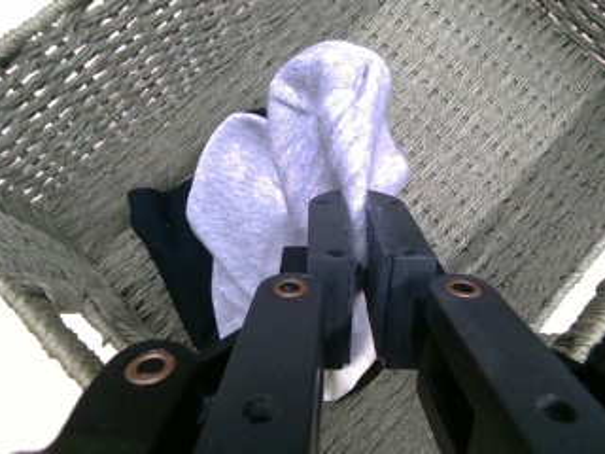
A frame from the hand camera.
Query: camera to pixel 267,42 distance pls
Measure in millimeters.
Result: About 306 mm
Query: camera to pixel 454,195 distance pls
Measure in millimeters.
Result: About 286 mm
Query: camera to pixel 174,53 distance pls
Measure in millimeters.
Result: About 255 mm
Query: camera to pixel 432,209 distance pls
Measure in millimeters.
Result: About 282 mm
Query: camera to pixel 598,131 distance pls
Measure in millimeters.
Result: About 294 mm
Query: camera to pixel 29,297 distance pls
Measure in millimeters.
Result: About 160 mm
